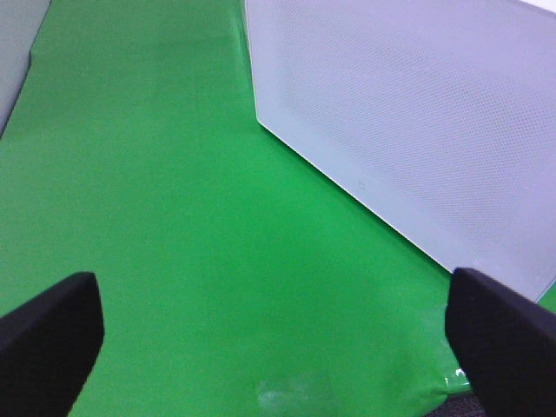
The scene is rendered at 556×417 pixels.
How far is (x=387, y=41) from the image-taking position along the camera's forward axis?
298 millimetres

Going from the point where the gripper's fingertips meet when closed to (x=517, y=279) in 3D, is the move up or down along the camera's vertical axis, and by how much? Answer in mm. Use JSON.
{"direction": "down", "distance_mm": 33}

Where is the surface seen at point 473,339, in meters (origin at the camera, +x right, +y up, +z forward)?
(0.049, -0.037, 0.108)

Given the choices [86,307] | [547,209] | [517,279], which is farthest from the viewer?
[517,279]

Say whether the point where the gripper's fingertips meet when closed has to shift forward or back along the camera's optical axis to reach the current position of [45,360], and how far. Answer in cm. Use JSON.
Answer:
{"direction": "back", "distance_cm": 2.8}

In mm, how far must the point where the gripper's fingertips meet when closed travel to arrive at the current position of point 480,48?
203

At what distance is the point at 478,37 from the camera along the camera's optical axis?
0.243 meters

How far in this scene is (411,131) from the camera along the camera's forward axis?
32.4 centimetres

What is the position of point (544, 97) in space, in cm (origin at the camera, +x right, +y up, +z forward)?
(14.2, 4.9, 22.9)

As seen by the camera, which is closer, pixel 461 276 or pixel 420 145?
pixel 461 276

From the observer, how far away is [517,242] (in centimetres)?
29.5

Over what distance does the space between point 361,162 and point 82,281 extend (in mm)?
322

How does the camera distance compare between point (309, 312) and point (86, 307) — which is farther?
point (309, 312)

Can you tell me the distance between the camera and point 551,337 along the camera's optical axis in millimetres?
83

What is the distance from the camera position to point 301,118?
0.453 metres

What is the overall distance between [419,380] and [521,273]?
11.3cm

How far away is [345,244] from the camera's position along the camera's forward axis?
424mm

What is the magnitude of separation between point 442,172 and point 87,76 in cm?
55.7

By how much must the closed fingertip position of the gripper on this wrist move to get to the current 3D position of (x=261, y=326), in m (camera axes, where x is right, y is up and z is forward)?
(-0.012, -0.087, 0.252)

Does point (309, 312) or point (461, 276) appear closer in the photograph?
point (461, 276)

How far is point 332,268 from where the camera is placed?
40.6 cm

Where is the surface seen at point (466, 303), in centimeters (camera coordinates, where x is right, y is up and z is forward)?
(4.9, -2.9, 11.1)

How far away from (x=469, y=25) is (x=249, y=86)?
1.317ft

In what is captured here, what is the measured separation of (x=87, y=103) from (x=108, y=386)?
1.329 ft

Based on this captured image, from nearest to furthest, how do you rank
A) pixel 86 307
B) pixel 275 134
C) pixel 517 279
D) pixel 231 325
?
pixel 86 307 < pixel 517 279 < pixel 231 325 < pixel 275 134

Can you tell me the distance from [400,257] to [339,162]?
0.360ft

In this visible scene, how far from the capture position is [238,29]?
0.726 meters
